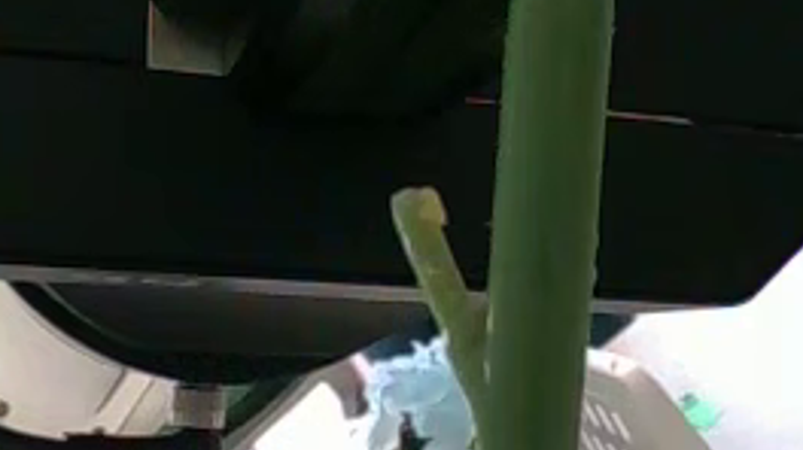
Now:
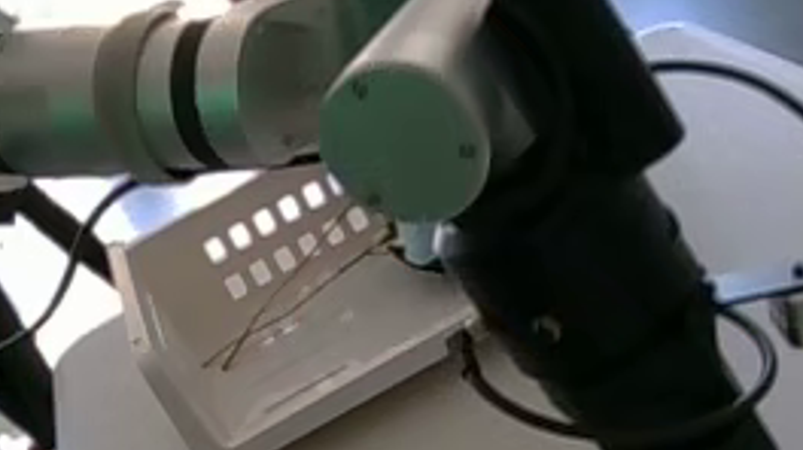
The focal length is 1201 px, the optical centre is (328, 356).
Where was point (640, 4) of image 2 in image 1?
hidden
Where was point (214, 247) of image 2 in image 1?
out of view
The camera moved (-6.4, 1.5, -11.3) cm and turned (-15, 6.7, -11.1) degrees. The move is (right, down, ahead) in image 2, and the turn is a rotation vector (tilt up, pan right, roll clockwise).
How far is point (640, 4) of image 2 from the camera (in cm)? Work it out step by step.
Match in image 1: hidden, so can't triangulate
Estimated depth ≈ 318.6 cm
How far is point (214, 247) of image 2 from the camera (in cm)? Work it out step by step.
Match in image 1: out of view, so can't triangulate
Estimated depth ≈ 106.2 cm
